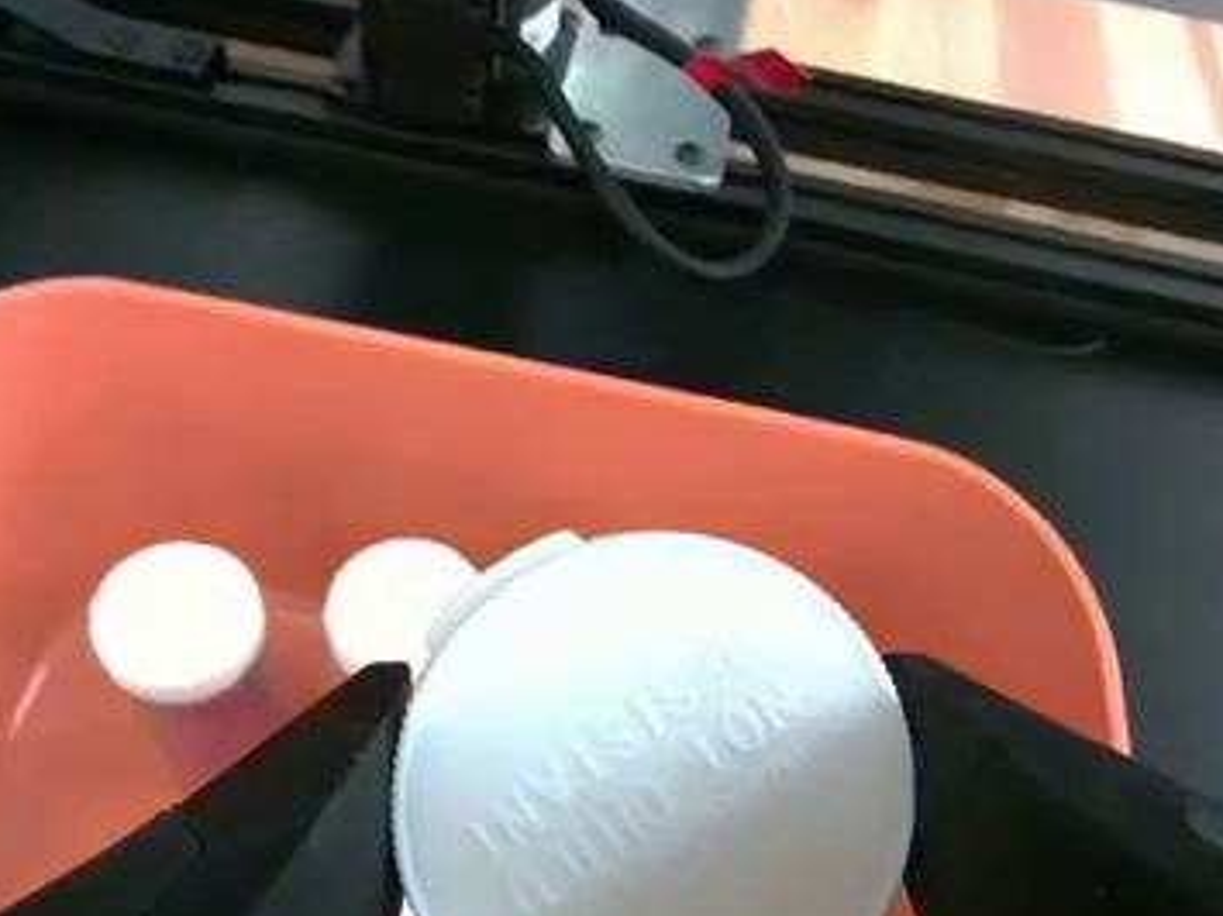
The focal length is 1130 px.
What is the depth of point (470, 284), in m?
0.294
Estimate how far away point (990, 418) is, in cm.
28.6
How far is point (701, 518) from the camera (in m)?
0.192
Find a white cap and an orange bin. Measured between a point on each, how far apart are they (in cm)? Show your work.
White cap: at (656, 752), depth ≈ 9.1 cm
Orange bin: at (98, 418), depth ≈ 20.0 cm
Offset in the image plane ≈ 9.8 cm
Depth offset = 20.0 - 9.1 = 10.9 cm
Distance = √(offset in the image plane² + depth offset²) = √(9.8² + 10.9²) = 14.7 cm
